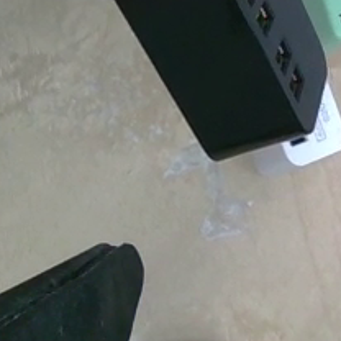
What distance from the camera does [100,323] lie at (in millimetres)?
137

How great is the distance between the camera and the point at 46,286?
12.4 cm

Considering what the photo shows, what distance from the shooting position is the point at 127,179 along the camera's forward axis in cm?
37.6

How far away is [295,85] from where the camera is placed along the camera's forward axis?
204mm

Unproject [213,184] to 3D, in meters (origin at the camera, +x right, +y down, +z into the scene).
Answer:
(0.025, 0.008, 0.397)

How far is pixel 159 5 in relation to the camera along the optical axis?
187 millimetres

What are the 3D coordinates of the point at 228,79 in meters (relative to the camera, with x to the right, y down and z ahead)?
(0.016, -0.025, 0.194)

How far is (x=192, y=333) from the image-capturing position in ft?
1.232

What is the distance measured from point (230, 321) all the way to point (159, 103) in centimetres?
12.2

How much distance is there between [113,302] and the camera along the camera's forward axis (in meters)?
0.144

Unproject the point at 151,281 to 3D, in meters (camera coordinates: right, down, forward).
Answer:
(-0.007, 0.055, 0.371)

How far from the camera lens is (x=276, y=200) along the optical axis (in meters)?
0.415

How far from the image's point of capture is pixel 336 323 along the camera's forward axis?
41.8cm
